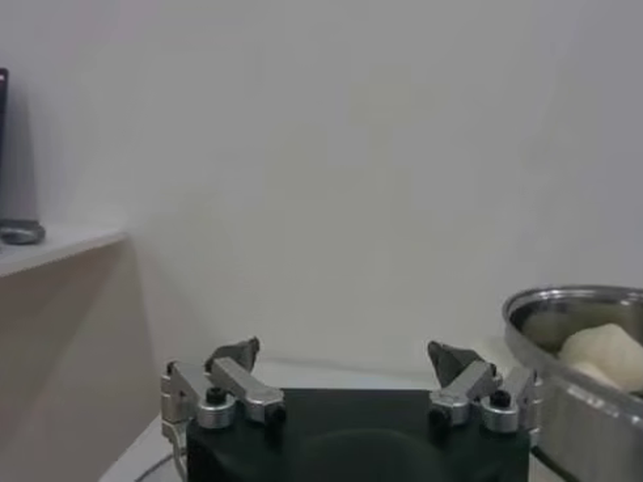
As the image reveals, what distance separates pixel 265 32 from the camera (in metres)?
0.662

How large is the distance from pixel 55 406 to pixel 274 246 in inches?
21.46

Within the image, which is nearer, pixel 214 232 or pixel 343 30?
pixel 343 30

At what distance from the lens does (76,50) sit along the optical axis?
0.725 metres

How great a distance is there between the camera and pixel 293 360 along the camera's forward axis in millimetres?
710

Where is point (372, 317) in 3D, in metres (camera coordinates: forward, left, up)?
(0.683, -0.081, -0.121)

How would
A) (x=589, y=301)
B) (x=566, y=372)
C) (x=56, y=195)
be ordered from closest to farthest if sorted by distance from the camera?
(x=566, y=372) < (x=589, y=301) < (x=56, y=195)

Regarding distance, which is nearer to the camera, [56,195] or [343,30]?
[343,30]

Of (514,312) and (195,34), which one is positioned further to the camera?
(195,34)

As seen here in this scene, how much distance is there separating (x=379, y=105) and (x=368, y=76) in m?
0.045

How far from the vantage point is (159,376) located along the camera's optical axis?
77.1 centimetres

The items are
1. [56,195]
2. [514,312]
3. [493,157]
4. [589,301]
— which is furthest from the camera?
[56,195]

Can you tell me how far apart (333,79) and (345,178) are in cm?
14.9

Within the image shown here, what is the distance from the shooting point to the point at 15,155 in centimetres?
76.8

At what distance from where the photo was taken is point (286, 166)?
2.231 feet

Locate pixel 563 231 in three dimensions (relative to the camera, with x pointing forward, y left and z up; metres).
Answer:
(0.619, -0.351, 0.014)

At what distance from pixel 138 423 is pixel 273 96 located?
2.069 feet

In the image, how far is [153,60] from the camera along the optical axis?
70.1cm

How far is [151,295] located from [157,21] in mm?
448

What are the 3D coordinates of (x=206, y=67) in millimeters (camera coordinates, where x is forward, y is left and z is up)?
(685, 182, 273)

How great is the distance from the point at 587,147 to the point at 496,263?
0.670 feet

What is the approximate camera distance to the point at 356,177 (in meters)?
0.662

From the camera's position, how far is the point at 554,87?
60.0cm
